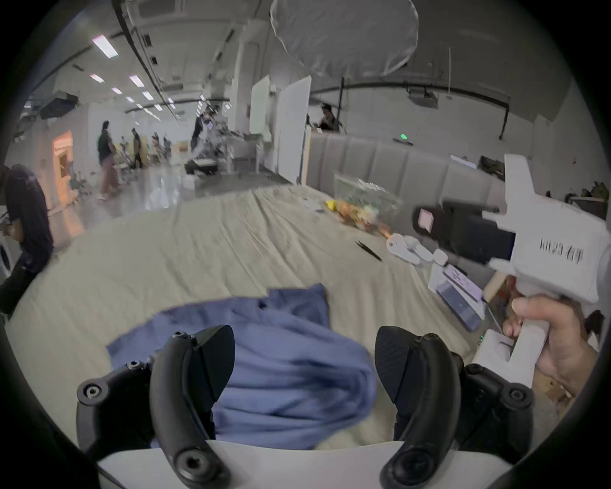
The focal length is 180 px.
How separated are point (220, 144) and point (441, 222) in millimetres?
4177

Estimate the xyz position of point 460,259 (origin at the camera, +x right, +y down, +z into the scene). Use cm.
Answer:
(54.3, 5.1, 48.7)

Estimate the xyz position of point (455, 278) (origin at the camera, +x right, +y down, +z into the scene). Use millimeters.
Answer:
(479, 107, 445)

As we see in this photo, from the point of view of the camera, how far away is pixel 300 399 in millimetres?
192

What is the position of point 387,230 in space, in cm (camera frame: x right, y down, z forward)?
(31.9, -5.9, 66.2)

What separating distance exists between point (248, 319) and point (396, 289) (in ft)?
1.15

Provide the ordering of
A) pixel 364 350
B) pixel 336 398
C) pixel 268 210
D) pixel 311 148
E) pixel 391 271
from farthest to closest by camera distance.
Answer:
pixel 311 148
pixel 268 210
pixel 391 271
pixel 364 350
pixel 336 398

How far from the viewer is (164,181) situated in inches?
112.25

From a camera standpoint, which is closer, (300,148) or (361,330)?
(361,330)

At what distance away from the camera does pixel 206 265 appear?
0.40 m

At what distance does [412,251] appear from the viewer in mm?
545

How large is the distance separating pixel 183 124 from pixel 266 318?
6.86 meters

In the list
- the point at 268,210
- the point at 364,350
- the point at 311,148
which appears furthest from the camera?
the point at 311,148

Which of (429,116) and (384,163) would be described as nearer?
(384,163)

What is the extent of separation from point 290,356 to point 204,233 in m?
0.46

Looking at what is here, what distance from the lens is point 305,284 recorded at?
1.297ft

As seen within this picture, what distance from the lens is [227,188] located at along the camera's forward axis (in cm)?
256.6

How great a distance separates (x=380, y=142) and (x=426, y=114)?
239.59 inches

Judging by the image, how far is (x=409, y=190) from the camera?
0.60 m

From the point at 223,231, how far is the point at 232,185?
8.506ft

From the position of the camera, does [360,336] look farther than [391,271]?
No

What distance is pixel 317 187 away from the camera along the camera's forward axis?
1022 mm

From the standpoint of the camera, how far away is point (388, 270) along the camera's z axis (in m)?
0.47
